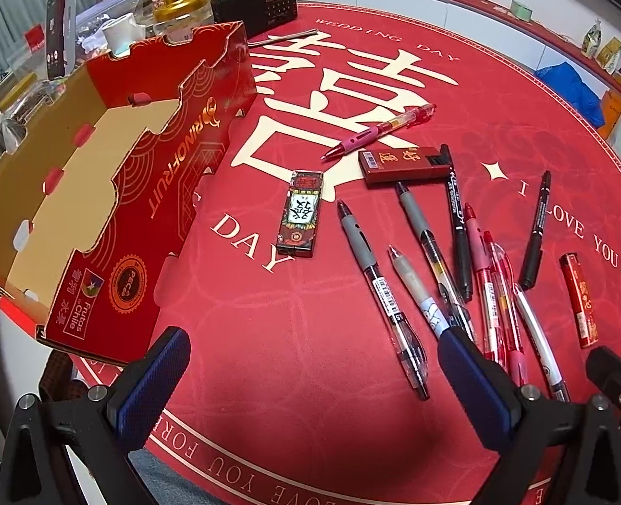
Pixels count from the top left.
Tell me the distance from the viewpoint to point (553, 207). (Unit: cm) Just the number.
20
